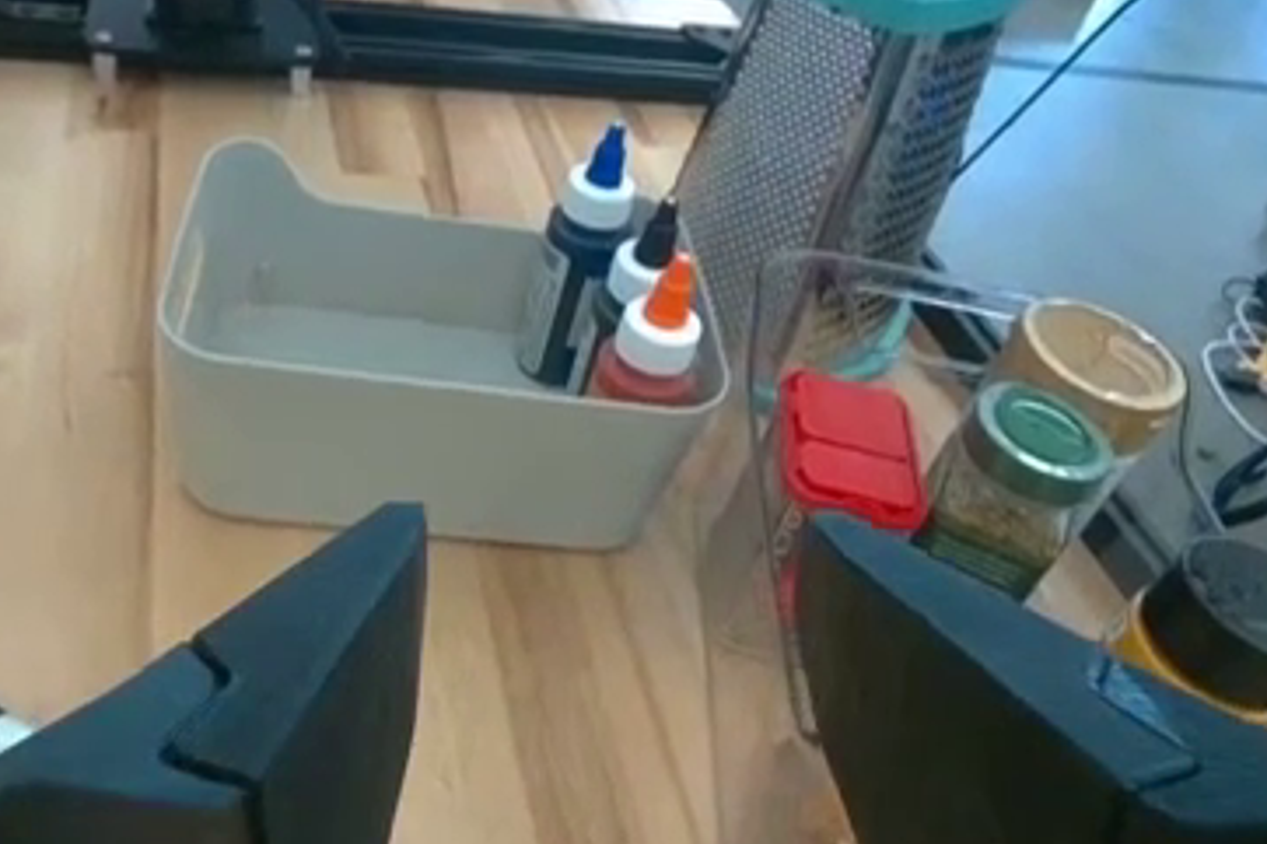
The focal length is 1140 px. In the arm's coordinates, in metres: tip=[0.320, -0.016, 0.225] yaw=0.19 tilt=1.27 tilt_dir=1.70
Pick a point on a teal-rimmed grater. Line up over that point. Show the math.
Teal-rimmed grater: pixel (869, 15)
Going straight down, the gripper lands: below the picture
Gap right in the picture ≈ 0.131 m
Gap up in the picture ≈ 0.341 m
Picture right, in the arm's axes = (cos(yaw), sin(yaw)) = (cos(0.19), sin(0.19)) = (0.982, 0.189)
Picture up, in the arm's axes = (-sin(yaw), cos(yaw)) = (-0.189, 0.982)
Move = gap right * picture right + gap up * picture up = 0.131 * (0.982, 0.189) + 0.341 * (-0.189, 0.982) = (0.064, 0.360) m
Target = tip + move = (0.320, -0.016) + (0.064, 0.360) = (0.384, 0.344) m
Distance to move = sqrt(0.064^2 + 0.360^2) = 0.366 m
Lined up before moving (within 0.02 m)? 0.366 >= 0.02, so no
